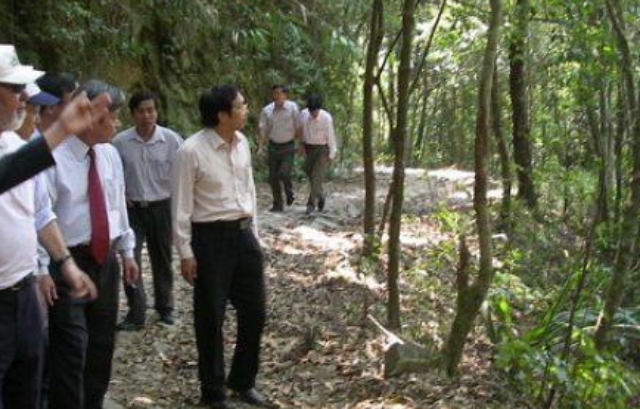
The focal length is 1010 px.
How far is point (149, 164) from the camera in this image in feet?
27.5

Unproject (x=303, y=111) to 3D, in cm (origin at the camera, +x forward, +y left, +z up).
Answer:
(1587, 27, 146)

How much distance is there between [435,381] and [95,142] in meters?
3.04

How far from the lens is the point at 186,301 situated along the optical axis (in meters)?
10.1

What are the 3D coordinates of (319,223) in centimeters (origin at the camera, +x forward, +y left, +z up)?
(1541, 1, -29)

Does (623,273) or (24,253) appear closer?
(24,253)

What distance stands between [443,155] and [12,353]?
110ft

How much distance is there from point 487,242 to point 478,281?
273mm

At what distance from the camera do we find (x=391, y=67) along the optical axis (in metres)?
15.7

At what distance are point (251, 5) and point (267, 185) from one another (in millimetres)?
3499

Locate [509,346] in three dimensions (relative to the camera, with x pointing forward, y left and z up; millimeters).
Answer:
(7015, -1317, -985)

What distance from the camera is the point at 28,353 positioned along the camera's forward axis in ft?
13.4

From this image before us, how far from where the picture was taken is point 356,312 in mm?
9603

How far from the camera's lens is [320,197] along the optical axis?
53.4 feet

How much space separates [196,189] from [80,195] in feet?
3.62

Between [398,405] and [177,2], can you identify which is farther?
[177,2]

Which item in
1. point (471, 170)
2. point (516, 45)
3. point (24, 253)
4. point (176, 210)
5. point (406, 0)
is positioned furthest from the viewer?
point (471, 170)

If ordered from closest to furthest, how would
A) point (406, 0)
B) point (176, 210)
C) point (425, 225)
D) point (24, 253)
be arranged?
1. point (24, 253)
2. point (176, 210)
3. point (406, 0)
4. point (425, 225)

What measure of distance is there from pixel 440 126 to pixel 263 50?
17.9 metres

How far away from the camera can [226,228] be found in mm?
6482

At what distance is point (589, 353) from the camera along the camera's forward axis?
7001 mm

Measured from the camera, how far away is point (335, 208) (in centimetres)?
1752
